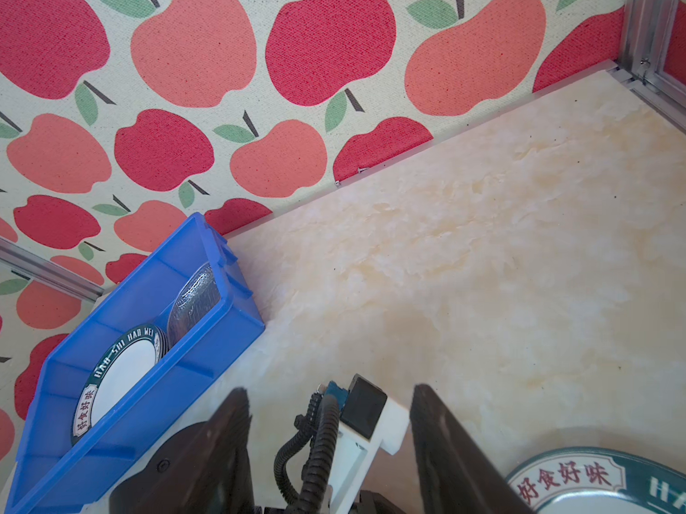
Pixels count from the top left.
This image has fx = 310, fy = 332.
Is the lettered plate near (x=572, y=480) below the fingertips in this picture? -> yes
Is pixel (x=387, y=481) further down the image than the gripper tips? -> yes
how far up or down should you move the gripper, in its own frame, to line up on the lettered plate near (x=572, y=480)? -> down: 160 mm
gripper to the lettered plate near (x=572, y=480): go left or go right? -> right
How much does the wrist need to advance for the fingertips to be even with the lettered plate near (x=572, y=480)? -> 55 mm
